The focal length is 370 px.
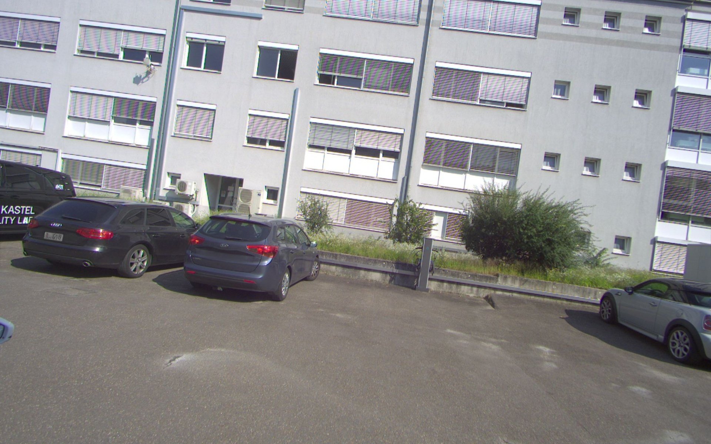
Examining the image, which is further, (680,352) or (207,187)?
(207,187)

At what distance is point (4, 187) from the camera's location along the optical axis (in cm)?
847

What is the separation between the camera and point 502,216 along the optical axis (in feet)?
37.6

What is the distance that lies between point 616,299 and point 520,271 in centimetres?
357

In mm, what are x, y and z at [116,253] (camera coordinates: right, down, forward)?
(-4277, 364, 6484)

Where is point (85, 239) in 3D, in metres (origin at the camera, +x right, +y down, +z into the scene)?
(-4.63, 0.13, 6.23)

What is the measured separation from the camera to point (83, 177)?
56.6 ft

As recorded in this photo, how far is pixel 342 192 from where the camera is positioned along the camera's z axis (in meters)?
16.4

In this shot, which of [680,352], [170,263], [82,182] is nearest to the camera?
[680,352]

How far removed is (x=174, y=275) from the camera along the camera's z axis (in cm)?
779

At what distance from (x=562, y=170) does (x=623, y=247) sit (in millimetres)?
4164

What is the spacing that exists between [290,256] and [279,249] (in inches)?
17.7

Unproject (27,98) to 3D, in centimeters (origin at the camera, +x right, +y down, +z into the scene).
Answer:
(-1874, -729, 2076)

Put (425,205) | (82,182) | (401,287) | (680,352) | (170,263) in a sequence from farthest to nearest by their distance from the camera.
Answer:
(82,182) → (425,205) → (401,287) → (170,263) → (680,352)

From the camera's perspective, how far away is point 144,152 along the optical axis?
55.7 feet

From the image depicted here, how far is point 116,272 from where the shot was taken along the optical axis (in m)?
7.34

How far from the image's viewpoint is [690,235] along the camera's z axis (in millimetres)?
15561

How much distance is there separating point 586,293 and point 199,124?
54.5 ft

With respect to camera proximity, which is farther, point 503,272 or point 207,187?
point 207,187

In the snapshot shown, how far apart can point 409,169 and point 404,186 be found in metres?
0.76

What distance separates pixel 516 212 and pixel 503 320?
15.6 feet

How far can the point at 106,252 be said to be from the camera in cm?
633
